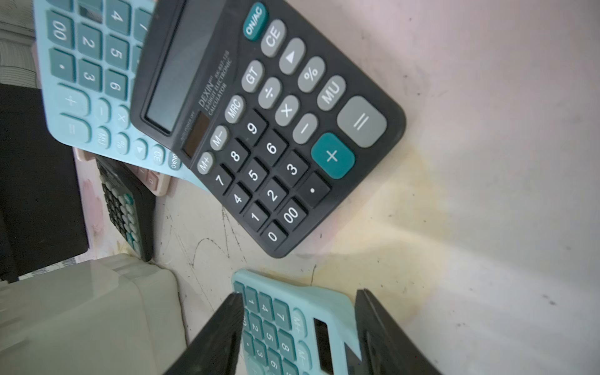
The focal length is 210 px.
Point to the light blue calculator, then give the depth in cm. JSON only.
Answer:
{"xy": [285, 327], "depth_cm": 14.6}

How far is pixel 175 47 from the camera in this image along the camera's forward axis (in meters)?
0.13

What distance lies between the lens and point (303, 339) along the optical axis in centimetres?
13.7

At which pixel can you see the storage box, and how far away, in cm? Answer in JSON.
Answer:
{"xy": [97, 308], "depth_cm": 20.1}

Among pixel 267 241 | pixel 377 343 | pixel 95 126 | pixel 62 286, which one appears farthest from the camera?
pixel 62 286

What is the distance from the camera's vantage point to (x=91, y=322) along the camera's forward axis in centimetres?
19.3

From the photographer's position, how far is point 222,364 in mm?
75

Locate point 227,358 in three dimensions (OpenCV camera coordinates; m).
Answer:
(-0.026, 0.062, 0.079)

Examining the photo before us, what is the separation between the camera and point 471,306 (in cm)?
10.5

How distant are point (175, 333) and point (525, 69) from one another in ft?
1.22

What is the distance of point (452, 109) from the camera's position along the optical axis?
0.322 ft

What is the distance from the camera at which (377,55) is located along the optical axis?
11.1 cm

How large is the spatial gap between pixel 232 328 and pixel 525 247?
12.8cm

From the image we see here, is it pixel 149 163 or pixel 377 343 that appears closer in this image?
pixel 377 343

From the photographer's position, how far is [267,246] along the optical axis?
0.482 feet

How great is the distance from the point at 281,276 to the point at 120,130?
0.17 metres

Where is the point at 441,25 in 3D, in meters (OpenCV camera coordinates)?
(0.066, -0.067, 0.096)

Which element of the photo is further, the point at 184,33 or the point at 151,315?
the point at 151,315

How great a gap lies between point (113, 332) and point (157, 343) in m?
0.06
